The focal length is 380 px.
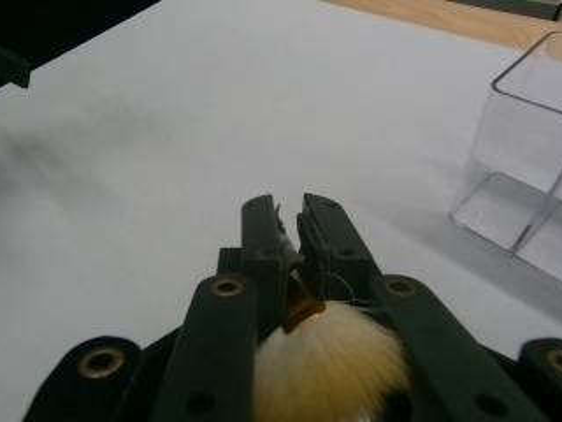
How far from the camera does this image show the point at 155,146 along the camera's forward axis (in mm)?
348

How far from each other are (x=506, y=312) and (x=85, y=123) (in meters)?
0.399

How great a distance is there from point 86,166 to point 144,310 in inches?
6.81

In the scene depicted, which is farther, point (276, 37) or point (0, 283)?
point (276, 37)

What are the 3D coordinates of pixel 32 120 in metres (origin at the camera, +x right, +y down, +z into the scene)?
(-0.279, -0.102, 0.405)

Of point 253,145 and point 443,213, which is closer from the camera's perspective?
point 443,213

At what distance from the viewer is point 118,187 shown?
12.66 inches

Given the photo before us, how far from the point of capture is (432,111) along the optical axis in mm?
329

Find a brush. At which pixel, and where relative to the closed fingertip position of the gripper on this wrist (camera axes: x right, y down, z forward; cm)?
[324,357], offset (0.7, 1.8, -4.8)

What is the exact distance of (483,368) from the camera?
0.185 feet

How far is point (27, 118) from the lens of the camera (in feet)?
1.345

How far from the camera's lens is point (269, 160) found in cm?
31.8

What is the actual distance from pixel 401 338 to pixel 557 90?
216 mm

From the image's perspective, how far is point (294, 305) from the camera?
0.262ft

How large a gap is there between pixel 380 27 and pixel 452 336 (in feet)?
1.414

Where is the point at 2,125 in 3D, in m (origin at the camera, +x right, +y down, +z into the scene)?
(-0.316, -0.097, 0.407)

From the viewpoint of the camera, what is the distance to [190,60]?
438 millimetres

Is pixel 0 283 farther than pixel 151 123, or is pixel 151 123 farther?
pixel 151 123
